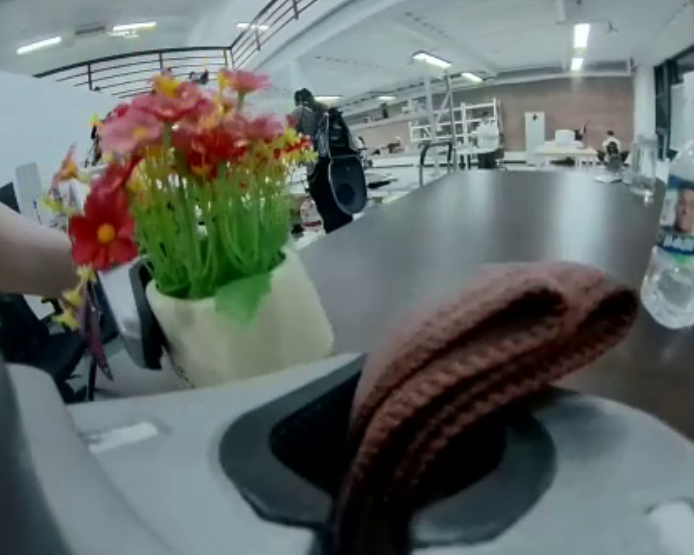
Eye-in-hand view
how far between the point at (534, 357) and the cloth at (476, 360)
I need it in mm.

17 mm.

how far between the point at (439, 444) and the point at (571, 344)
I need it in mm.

49 mm.

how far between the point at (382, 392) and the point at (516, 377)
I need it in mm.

40 mm.

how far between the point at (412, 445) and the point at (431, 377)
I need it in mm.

26 mm.

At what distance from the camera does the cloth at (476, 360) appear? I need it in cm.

6.3 cm.

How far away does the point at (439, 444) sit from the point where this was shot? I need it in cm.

6.9 cm.

